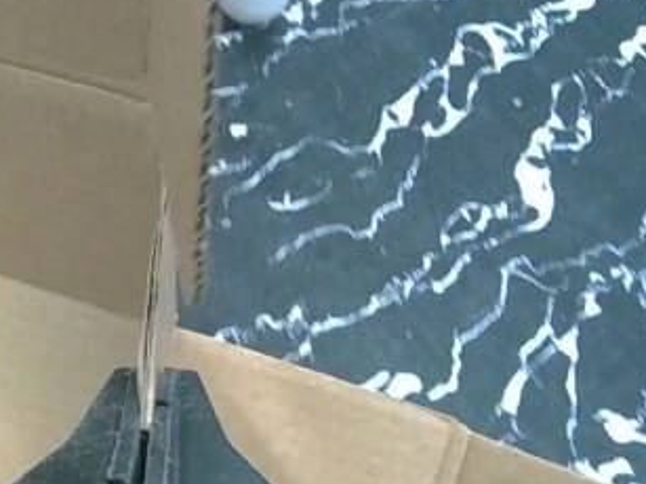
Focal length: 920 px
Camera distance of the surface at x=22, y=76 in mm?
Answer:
The camera is 153 mm from the surface at x=22, y=76.
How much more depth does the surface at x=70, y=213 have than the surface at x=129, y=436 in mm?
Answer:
71 mm.
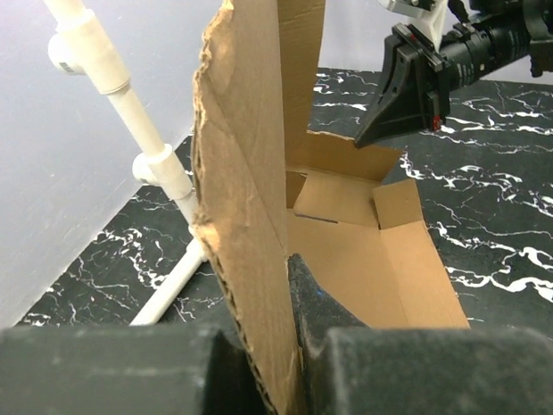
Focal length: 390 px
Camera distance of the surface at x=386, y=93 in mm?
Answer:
The camera is 408 mm from the surface at x=386, y=93.
